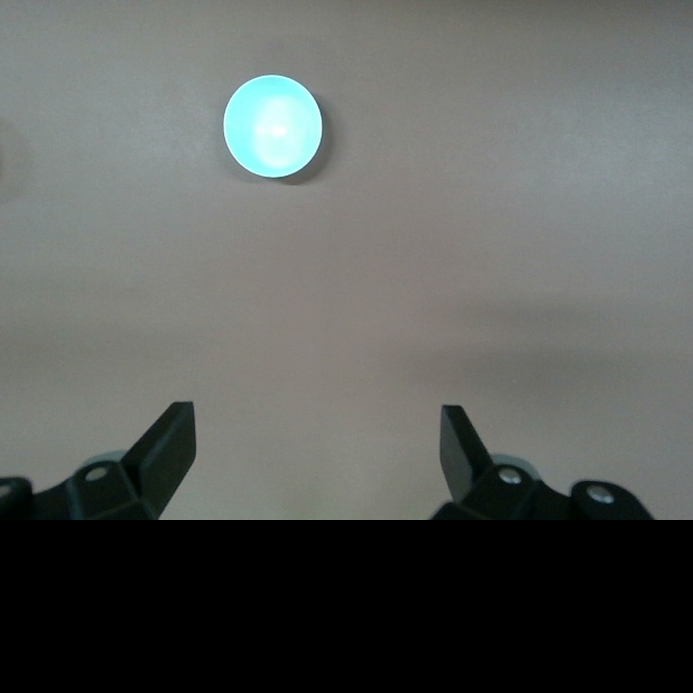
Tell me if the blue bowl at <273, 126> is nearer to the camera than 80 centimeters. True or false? true
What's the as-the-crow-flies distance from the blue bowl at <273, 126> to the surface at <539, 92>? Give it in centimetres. 34.3
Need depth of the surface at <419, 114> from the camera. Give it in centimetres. 53.9
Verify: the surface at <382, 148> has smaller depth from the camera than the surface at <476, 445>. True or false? false
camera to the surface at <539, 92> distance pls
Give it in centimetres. 53.0
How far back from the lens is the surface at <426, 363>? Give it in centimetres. 58.8
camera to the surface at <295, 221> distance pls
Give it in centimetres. 56.3
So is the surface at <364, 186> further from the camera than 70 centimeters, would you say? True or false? false
